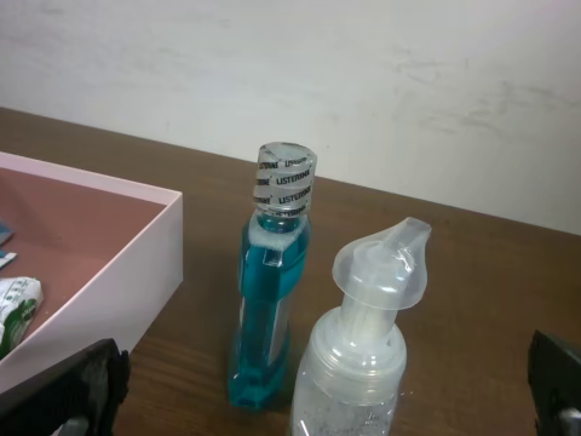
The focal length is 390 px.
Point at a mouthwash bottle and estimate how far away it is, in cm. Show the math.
Location: (277, 230)
Opposite edges: (240, 270), (297, 280)
Size in the image = √((297 - 240)² + (280 - 270)²) = 58 px
Physical size ≈ 3.2 cm
Distance from the camera = focal length × physical size / size in the image = 390 × 3.2 / 58 = 21.5 cm
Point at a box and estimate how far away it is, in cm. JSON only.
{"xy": [93, 223], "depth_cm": 35.0}
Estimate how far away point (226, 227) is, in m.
0.46
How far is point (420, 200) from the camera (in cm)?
62.4
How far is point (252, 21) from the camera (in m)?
0.55
